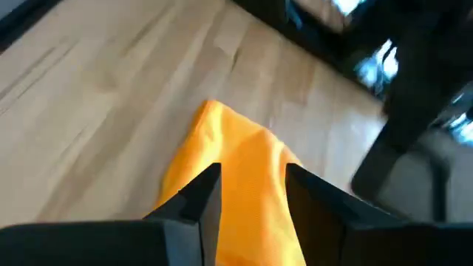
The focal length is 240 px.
Q1. how far forward must the claw go to be level with the cloth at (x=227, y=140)
Measure in cm. Just the number.
A1. 14.8

Q2. By how much, and which way, is the cloth off to the side of the gripper (cm)? Just the number. Use signs: + is right.
A2. -2.1

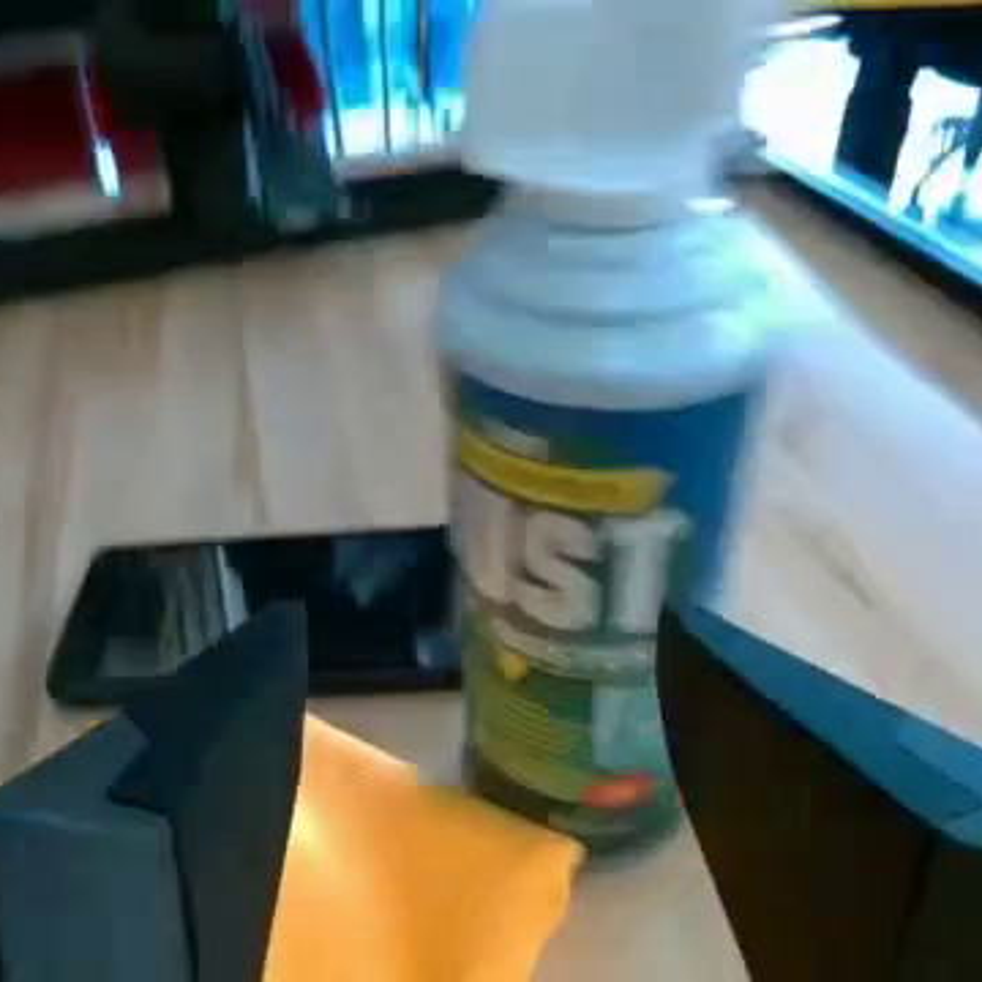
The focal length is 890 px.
Q3. how far forward must the claw go to be level with the phone
Measure in cm. Just the number.
A3. 20.8

Q4. By how much, and which way, is the phone off to the side of the gripper (cm)? Just the number. Positive means right.
A4. -10.7

